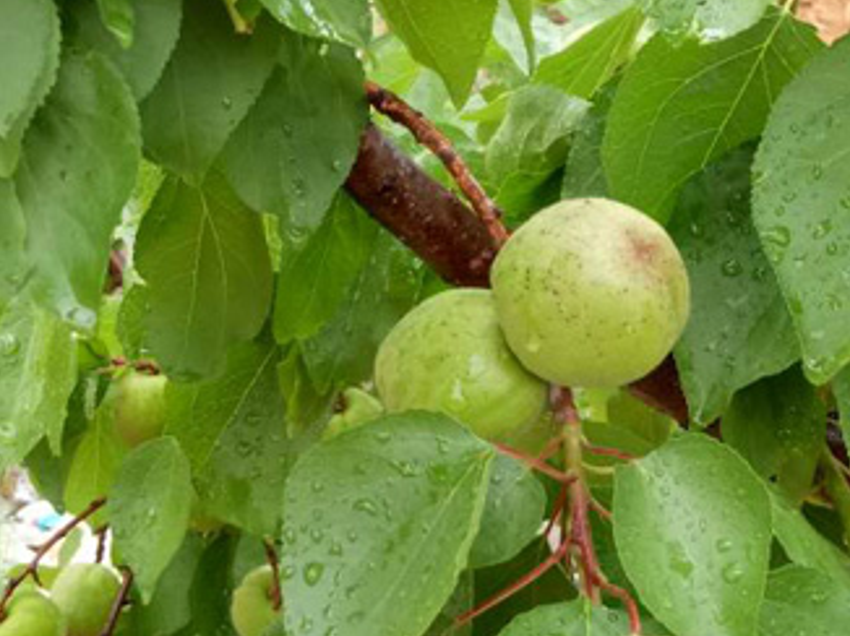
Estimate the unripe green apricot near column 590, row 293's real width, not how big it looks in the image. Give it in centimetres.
Around 3.4 centimetres.
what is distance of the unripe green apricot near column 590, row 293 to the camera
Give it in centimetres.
Around 42.5 centimetres.
